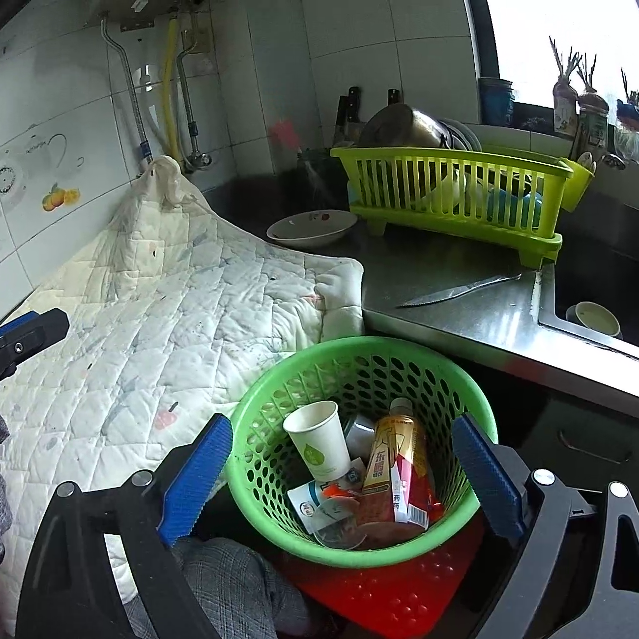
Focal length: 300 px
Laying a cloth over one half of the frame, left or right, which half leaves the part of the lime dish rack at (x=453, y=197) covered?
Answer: Right
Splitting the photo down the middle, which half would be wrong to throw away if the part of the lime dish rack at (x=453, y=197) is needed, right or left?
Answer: Right
